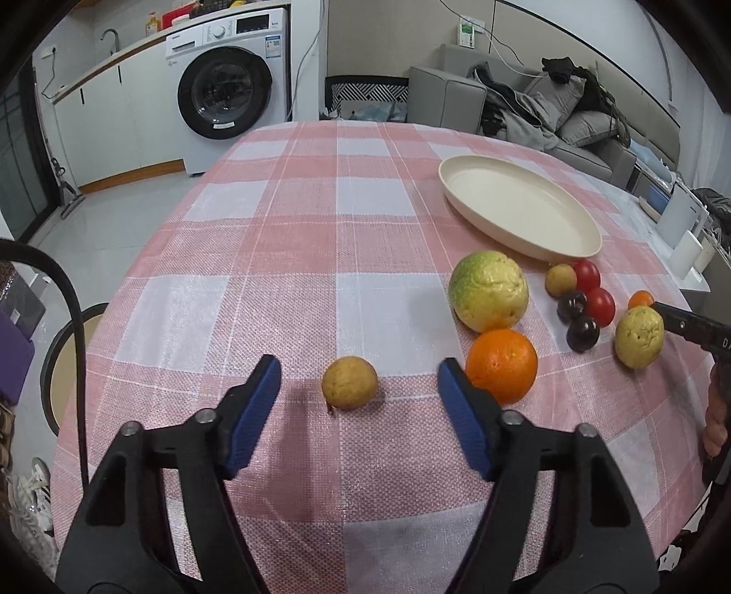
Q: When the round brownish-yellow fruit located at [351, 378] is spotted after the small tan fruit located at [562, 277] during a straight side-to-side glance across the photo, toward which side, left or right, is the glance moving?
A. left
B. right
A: A. left
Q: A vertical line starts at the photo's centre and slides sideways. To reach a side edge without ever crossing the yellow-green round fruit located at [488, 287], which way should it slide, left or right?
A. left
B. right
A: A. left
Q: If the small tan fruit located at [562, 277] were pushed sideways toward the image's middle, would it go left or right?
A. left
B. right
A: A. left
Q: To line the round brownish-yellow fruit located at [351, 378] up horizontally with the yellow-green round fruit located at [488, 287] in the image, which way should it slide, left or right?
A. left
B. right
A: B. right
